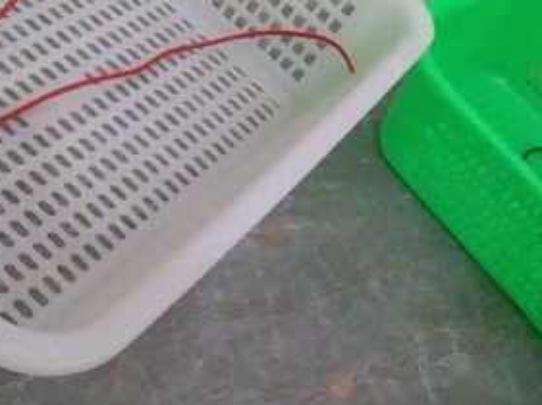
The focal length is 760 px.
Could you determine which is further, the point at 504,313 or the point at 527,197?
the point at 504,313

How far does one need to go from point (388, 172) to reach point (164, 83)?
167 mm

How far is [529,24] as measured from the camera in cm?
62.3

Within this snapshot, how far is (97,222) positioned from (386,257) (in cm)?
18.9

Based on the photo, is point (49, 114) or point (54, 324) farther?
point (49, 114)

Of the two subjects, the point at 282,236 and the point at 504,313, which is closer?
the point at 282,236

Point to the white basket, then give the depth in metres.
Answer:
(74, 213), 0.389 metres

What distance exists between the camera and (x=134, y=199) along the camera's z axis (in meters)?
0.410

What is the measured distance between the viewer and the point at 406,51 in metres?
0.427

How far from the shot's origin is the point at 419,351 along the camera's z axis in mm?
452

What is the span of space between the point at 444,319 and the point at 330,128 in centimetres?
17.9

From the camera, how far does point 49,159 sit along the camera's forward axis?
39.9cm

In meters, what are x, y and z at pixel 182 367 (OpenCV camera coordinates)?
(-0.044, 0.082, 0.375)

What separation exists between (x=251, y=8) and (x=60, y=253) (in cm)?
22.5

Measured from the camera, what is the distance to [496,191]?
462 mm

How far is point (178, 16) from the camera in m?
0.511

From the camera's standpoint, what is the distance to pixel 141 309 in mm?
261

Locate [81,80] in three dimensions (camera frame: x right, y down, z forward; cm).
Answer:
(-10.8, -7.0, 44.1)
